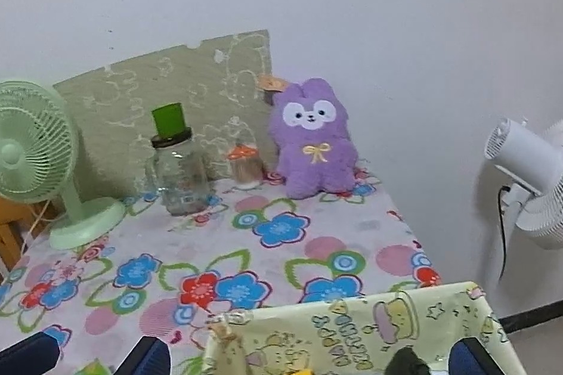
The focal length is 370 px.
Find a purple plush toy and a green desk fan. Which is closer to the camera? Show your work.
Purple plush toy: at (309, 120), depth ≈ 58.9 cm
Green desk fan: at (24, 136), depth ≈ 41.3 cm
Depths: 41.3 < 58.9
Answer: green desk fan
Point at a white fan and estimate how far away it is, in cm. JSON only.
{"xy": [561, 171], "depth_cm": 56.8}
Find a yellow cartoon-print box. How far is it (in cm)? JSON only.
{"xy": [346, 338], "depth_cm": 26.3}
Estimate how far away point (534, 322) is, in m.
1.132
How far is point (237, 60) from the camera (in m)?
0.613
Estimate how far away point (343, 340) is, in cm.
26.4
